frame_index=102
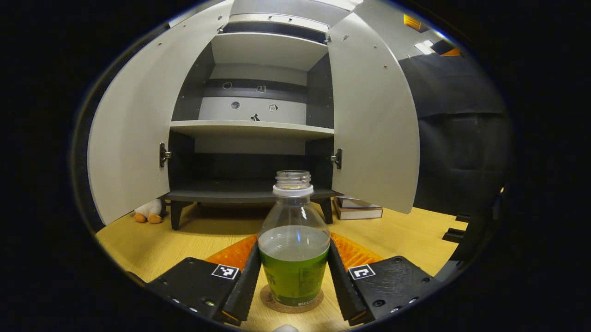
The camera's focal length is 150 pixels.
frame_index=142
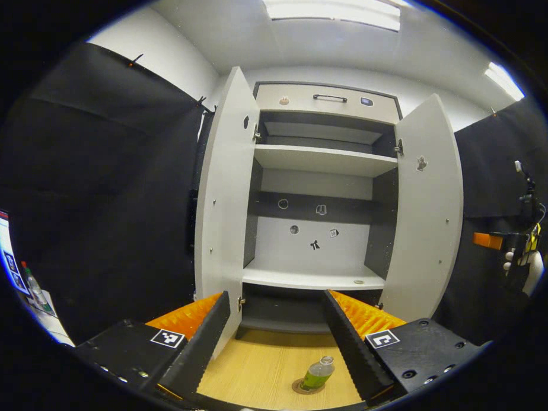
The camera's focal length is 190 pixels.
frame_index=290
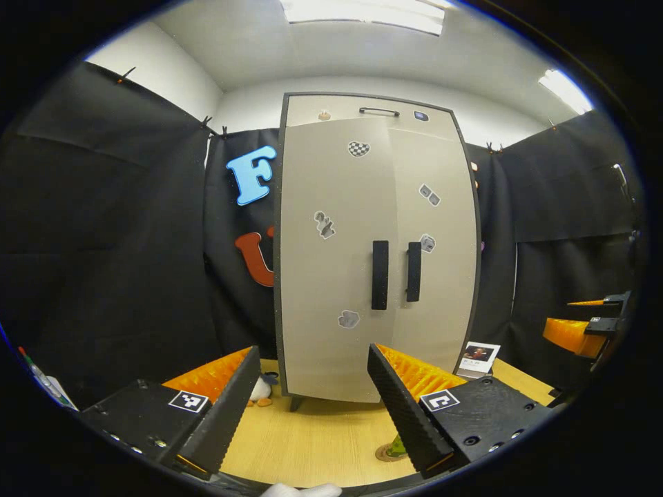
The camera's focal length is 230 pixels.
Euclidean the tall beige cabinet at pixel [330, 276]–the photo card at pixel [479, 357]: 0.697m
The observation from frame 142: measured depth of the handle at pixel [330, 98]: 0.532m
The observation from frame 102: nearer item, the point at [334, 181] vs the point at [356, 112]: the point at [356, 112]
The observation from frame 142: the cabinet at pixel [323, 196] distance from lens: 0.790m
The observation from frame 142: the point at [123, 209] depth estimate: 0.710m
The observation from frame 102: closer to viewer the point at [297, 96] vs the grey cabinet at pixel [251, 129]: the grey cabinet at pixel [251, 129]
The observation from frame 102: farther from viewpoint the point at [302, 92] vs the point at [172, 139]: the point at [302, 92]
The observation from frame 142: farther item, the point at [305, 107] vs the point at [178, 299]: the point at [178, 299]
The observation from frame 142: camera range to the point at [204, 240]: 0.311m
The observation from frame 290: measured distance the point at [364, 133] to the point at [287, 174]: 0.197m
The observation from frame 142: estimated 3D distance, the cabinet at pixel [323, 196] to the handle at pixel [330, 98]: 0.450m
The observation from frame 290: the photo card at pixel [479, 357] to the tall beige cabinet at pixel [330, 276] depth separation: 0.150m
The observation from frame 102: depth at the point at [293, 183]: 0.113m
